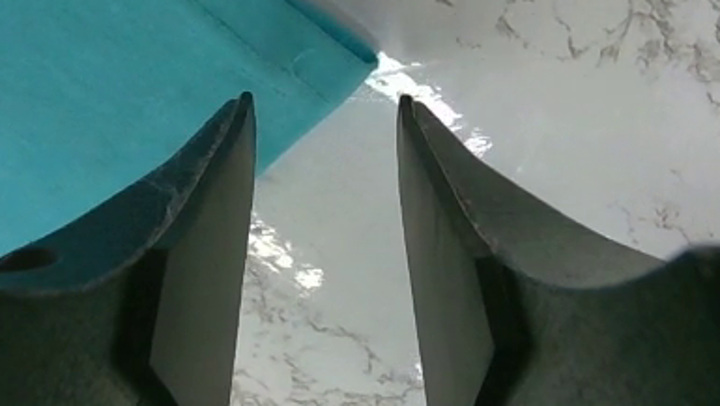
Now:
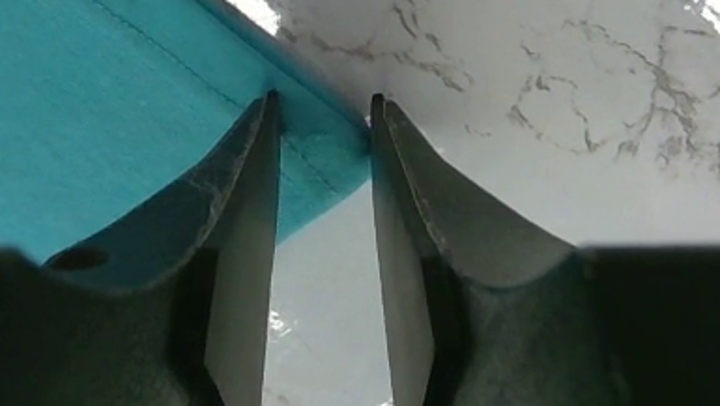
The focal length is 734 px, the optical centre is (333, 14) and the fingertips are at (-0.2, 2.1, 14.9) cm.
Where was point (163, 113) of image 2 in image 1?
[169, 36]
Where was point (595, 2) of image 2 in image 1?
out of view
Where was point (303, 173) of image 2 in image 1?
[297, 88]
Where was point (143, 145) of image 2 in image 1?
[154, 67]
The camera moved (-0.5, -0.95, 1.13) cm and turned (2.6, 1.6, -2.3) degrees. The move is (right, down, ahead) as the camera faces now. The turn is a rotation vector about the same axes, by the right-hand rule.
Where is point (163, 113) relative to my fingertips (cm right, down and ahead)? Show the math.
Match in image 1: (169, 36)
Lens distortion: small
Without the rotation = (169, 36) rotated by (-2.6, -1.6, 2.3) degrees = (146, 63)
Parallax in y = 63 − 113 = -50 px
Pixels from centre = 63 − 14 = 49 px
Depth = (focal length × move down − pixels from centre × move ahead) ÷ parallax = (734 × (-0.95) − 49 × 1.13) ÷ (-50) = (-697.3 − 55.37) ÷ (-50) = -752.67 ÷ (-50) = 15.1 cm
Right of the camera = (x − centre x) × depth ÷ focal length = (163 − 333) × 15.1 ÷ 734 = -3.5 cm
Down from the camera = (y − centre y) × depth ÷ focal length = (113 − 14) × 15.1 ÷ 734 = 2.0 cm
Offset = (right, down, depth) − fingertips = (-3.5, 2.0, 15.1) − (-0.2, 2.1, 14.9) = (-3.3, -0.1, 0.2) cm
Between the fingers? maybe
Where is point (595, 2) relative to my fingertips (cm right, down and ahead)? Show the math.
Match in image 1: out of view, so can't triangulate
Depth ≈ 13.9 cm
Right of the camera = (x − centre x) × depth ÷ focal length = (595 − 333) × 13.9 ÷ 734 = 5.0 cm
Down from the camera = (y − centre y) × depth ÷ focal length = (2 − 14) × 13.9 ÷ 734 = -0.2 cm
Offset = (right, down, depth) − fingertips = (5.0, -0.2, 13.9) − (-0.2, 2.1, 14.9) = (5.2, -2.3, -1.0) cm
Between the fingers? no
